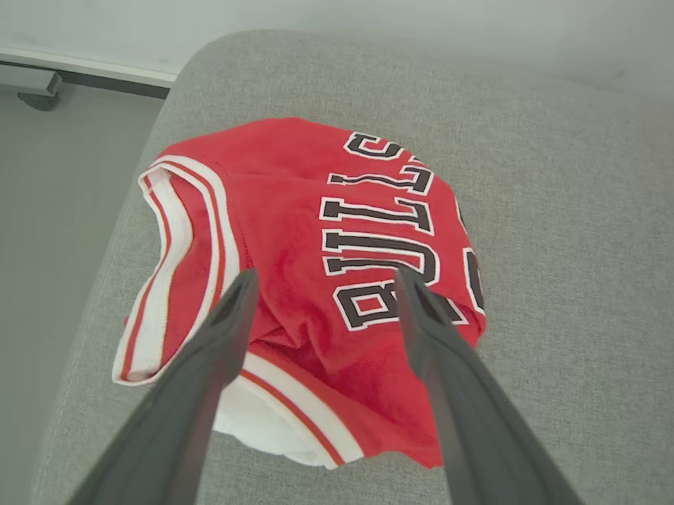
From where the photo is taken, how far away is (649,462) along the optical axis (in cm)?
19.6

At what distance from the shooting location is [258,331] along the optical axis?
177 millimetres

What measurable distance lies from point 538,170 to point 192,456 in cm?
27.0

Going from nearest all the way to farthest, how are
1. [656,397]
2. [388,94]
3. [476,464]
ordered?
1. [476,464]
2. [656,397]
3. [388,94]

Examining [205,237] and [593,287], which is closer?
[205,237]

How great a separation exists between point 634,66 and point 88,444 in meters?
0.641

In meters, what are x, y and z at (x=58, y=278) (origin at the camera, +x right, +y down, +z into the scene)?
(-0.461, 0.043, 0.541)

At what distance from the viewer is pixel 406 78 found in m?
0.274

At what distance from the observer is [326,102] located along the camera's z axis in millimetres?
260

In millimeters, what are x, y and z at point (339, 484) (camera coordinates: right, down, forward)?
(1, 127, 189)

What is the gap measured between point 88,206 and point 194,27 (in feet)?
1.155

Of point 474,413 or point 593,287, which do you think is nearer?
point 474,413

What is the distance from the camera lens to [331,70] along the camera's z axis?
0.900 ft

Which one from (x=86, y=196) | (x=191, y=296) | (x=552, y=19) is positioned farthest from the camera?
(x=86, y=196)

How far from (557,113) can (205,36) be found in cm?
46.2

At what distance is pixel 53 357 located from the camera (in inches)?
20.10

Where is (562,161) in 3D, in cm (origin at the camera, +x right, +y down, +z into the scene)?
(16.4, -6.7, 25.2)

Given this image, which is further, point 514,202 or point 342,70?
point 342,70

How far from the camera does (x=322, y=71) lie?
10.76 inches

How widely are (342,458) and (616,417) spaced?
0.165 metres

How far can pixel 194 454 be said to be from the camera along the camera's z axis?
0.064 m

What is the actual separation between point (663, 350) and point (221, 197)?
0.283 metres

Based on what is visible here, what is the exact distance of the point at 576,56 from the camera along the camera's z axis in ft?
1.326
